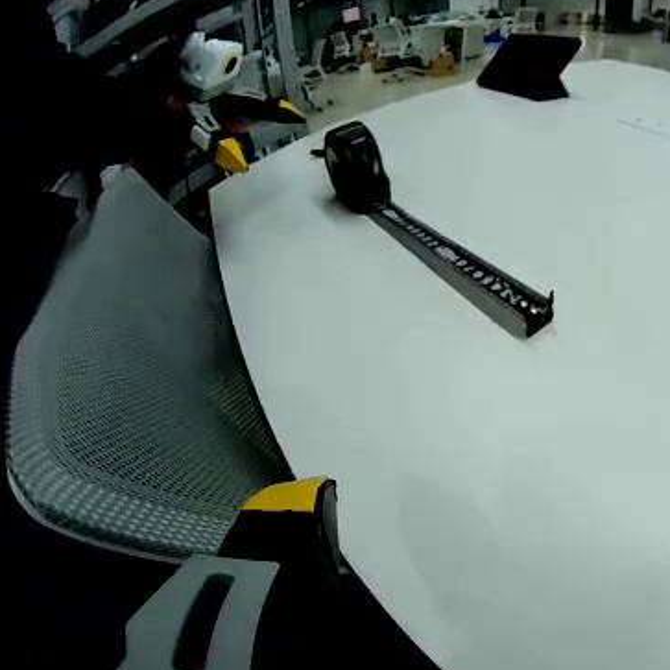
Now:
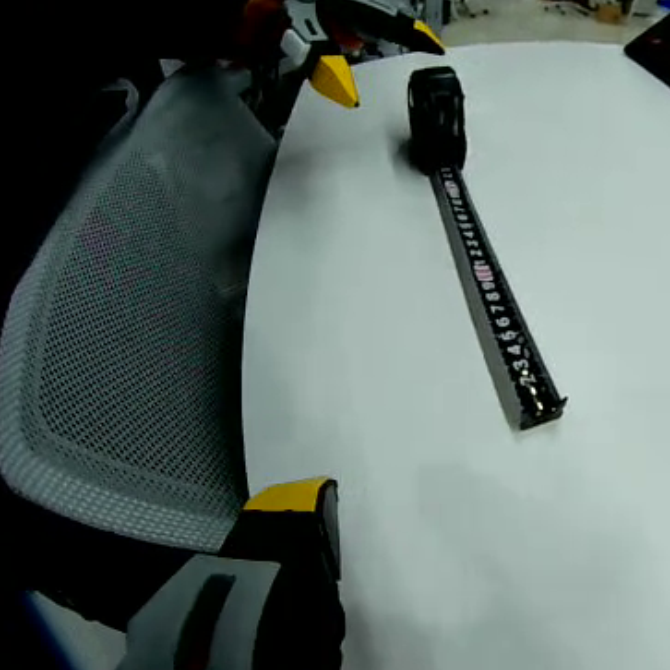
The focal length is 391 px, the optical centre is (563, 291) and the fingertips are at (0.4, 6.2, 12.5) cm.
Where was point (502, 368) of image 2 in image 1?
[492, 303]
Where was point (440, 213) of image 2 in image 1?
[388, 233]
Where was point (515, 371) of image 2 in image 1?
[505, 298]
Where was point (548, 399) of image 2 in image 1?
[537, 305]
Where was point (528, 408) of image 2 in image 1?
[528, 316]
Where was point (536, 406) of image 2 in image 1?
[532, 313]
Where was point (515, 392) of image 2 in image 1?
[512, 310]
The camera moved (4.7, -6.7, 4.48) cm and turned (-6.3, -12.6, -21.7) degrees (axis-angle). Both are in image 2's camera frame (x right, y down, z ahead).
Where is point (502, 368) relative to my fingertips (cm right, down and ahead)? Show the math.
In image 1: (492, 303)
Lens distortion: small
With the camera's turn undone = (492, 303) rotated by (6.3, 12.6, 21.7) degrees = (585, 250)
Disparity in y = 250 - 368 = -118 px
Pixels from centre = 250 - 291 = -41 px
Depth = (focal length * move down - pixels from centre * move ahead) / disparity = (391 * (-6.7) - (-41) * 4.48) / (-118) = (-2619.7 - (-183.68)) / (-118) = -2436.02 / (-118) = 20.6 cm
Right of the camera = (x - centre x) * depth / focal length = (502 - 563) * 20.6 / 391 = -3.2 cm
Down from the camera = (y - centre y) * depth / focal length = (368 - 291) * 20.6 / 391 = 4.1 cm
Offset = (right, down, depth) - fingertips = (-3.2, 4.1, 20.6) - (0.4, 6.2, 12.5) = (-3.6, -2.1, 8.1) cm
Between the fingers? no
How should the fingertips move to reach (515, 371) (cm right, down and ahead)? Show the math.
In image 1: (505, 298)
Lens distortion: small
With the camera's turn undone = (505, 298) rotated by (6.3, 12.6, 21.7) degrees = (599, 250)
Disparity in y = 250 - 371 = -121 px
Pixels from centre = 250 - 291 = -41 px
Depth = (focal length * move down - pixels from centre * move ahead) / disparity = (391 * (-6.7) - (-41) * 4.48) / (-121) = (-2619.7 - (-183.68)) / (-121) = -2436.02 / (-121) = 20.1 cm
Right of the camera = (x - centre x) * depth / focal length = (515 - 563) * 20.1 / 391 = -2.5 cm
Down from the camera = (y - centre y) * depth / focal length = (371 - 291) * 20.1 / 391 = 4.1 cm
Offset = (right, down, depth) - fingertips = (-2.5, 4.1, 20.1) - (0.4, 6.2, 12.5) = (-2.9, -2.1, 7.6) cm
Between the fingers? no
